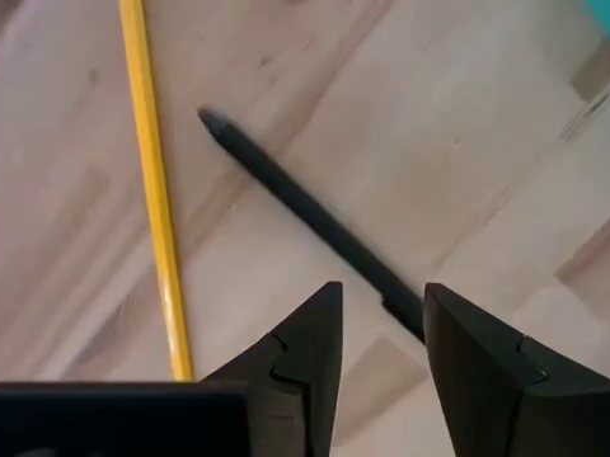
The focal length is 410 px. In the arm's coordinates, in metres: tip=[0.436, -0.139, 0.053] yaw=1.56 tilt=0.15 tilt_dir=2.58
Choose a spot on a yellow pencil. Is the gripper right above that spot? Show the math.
Yellow pencil: at (153, 191)
Going straight down, the gripper lands at: (367, 248)
Offset right in the image ~ -0.081 m
Offset up in the image ~ 0.023 m
Image right, in the arm's axes = (cos(yaw), sin(yaw)) = (cos(1.56), sin(1.56)) = (0.011, 1.000)
Image up, in the arm's axes = (-sin(yaw), cos(yaw)) = (-1.000, 0.011)
Move = offset right * image right + offset up * image up = -0.081 * (0.011, 1.000) + 0.023 * (-1.000, 0.011) = (-0.024, -0.081) m
New position = tip + move = (0.436, -0.139) + (-0.024, -0.081) = (0.412, -0.220) m
Distance to move = sqrt((-0.024)**2 + (-0.081)**2) = 0.084 m
Lined up (within 0.02 m)? 0.084 >= 0.02, so no
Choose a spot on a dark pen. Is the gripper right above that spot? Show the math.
Dark pen: at (287, 191)
Going straight down, the gripper lands at: (367, 248)
Offset right in the image ~ -0.030 m
Offset up in the image ~ 0.023 m
Image right, in the arm's axes = (cos(yaw), sin(yaw)) = (cos(1.56), sin(1.56)) = (0.011, 1.000)
Image up, in the arm's axes = (-sin(yaw), cos(yaw)) = (-1.000, 0.011)
Move = offset right * image right + offset up * image up = -0.030 * (0.011, 1.000) + 0.023 * (-1.000, 0.011) = (-0.023, -0.030) m
New position = tip + move = (0.436, -0.139) + (-0.023, -0.030) = (0.413, -0.169) m
Distance to move = sqrt((-0.023)**2 + (-0.030)**2) = 0.038 m
Lined up (within 0.02 m)? 0.038 >= 0.02, so no
